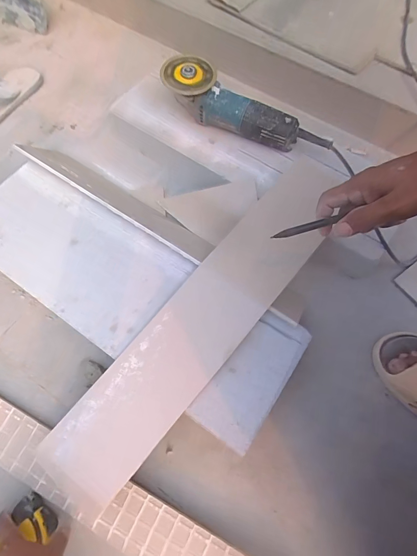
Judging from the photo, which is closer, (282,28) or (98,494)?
(98,494)

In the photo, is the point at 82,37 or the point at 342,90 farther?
the point at 82,37

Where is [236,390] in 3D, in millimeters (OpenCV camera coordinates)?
(39, 158, 453)

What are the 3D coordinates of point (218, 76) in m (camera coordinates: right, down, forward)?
(0.025, -0.489, 0.783)

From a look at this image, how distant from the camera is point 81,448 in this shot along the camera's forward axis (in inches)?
16.58

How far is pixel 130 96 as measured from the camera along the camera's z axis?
2.174 feet

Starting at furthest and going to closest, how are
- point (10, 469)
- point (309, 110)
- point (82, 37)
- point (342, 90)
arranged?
point (82, 37) > point (309, 110) > point (342, 90) > point (10, 469)

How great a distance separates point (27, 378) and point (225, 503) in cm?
36.4

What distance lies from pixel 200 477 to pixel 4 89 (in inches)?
36.26

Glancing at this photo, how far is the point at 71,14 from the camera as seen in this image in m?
0.867

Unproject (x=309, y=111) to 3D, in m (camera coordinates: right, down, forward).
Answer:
(0.232, -0.383, 0.742)

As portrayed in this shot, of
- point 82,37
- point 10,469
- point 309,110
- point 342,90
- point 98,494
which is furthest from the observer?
point 82,37

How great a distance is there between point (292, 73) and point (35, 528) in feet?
3.115

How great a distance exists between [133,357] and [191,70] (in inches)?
19.70

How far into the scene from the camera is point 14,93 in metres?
0.756

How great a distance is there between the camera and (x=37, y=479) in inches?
17.92

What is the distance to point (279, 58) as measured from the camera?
2.288 ft

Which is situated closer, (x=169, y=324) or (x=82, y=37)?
(x=169, y=324)

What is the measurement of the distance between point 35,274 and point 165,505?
0.391 meters

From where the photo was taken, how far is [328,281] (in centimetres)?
62.7

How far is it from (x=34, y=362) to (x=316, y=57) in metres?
0.802

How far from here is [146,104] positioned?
0.643m

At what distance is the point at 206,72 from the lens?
582mm
